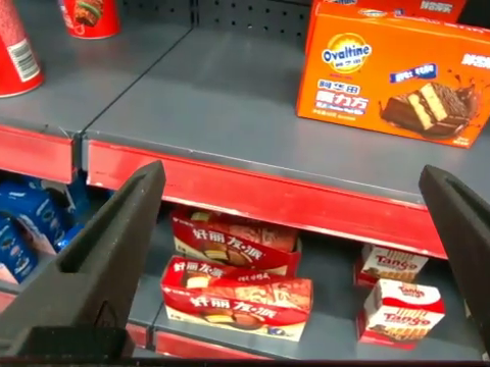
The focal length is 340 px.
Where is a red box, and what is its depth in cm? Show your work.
Position in the image: (224, 239)
Edges: (173, 228), (299, 254)
Span in pixels = √((299 - 173)² + (254 - 228)²) = 129 px
Actual span ≈ 23.7 cm
Distance = focal length × actual span / span in pixels = 340 × 23.7 / 129 = 62.5 cm
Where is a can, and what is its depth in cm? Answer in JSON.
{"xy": [92, 19], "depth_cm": 41.9}
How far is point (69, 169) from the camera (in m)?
0.291
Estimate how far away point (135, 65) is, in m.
0.383
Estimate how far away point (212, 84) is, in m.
0.367
